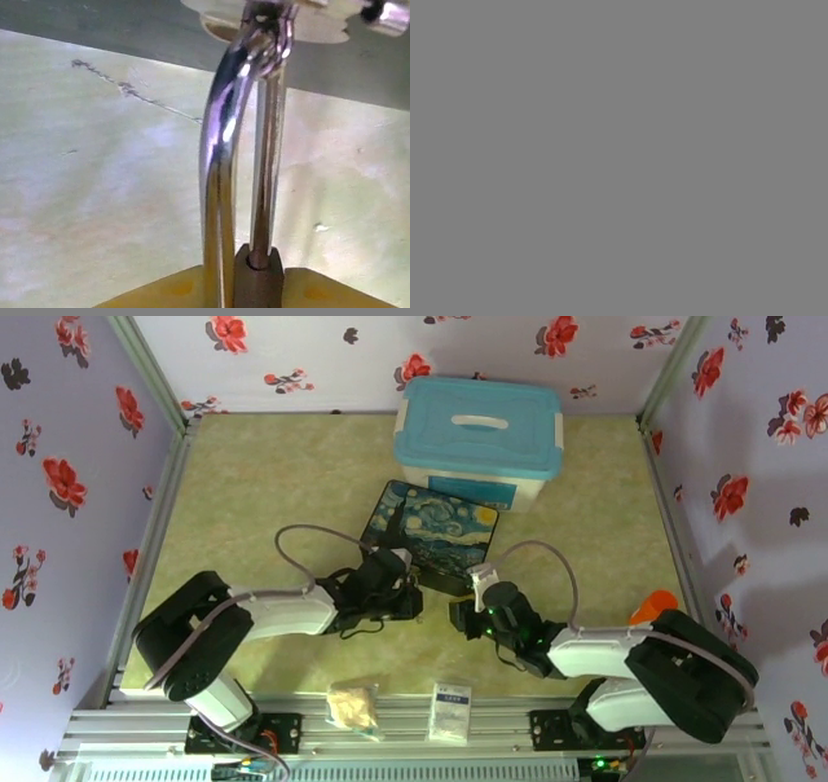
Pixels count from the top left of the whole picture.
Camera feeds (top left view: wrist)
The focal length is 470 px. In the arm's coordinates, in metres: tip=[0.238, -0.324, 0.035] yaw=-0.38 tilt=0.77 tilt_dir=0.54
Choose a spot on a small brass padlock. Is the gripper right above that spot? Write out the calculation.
Small brass padlock: pixel (260, 302)
Going straight down, the gripper lands at: (247, 263)
Gap right in the image ≈ -0.007 m (as if seen from straight overhead; perspective puts the point's pixel right of the landing spot)
Gap up in the image ≈ -0.003 m
Image right, in the arm's axes = (cos(yaw), sin(yaw)) = (cos(-0.38), sin(-0.38)) = (0.929, -0.371)
Image up, in the arm's axes = (-sin(yaw), cos(yaw)) = (0.371, 0.929)
Move = gap right × image right + gap up × image up = -0.007 × (0.929, -0.371) + (-0.003) × (0.371, 0.929) = (-0.008, 0.000) m
Target = tip + move = (0.238, -0.324) + (-0.008, 0.000) = (0.230, -0.324) m
Length of the move = √((-0.008)² + 0.000²) = 0.008 m
Lined up (within 0.02 m)? 0.008 < 0.02, so yes
